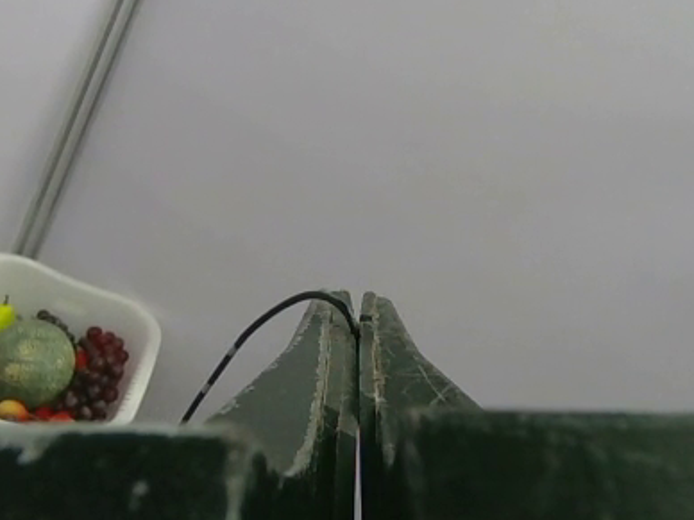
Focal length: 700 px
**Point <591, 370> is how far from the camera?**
86.1 cm

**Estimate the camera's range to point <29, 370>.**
93.7 cm

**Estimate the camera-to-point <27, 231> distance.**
112.4 cm

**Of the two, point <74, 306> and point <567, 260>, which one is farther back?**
point <74, 306>

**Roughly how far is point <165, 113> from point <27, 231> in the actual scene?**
31.0 cm

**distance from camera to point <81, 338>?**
107.7 cm

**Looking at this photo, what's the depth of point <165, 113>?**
102.5 cm

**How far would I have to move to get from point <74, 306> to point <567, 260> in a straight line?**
73.0 cm

